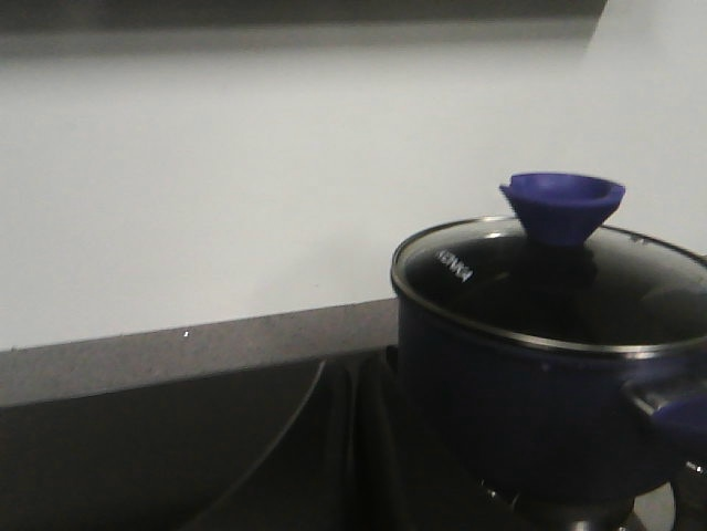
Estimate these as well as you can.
Checking: how far is the point at (66, 287) from my camera right now?
about 19.5 inches
What's the distance to the point at (665, 371) from the camera position?
about 8.5 inches
Judging by depth only, is the point at (329, 38) nearer to the viewer than the point at (683, 176)? Yes or no?
yes
Depth estimate for the point at (679, 367), please.
about 8.6 inches
How far away does the point at (76, 330) sit from the point where this was shot?
about 20.2 inches
Estimate how far from the lens the point at (92, 298) is.
about 19.9 inches
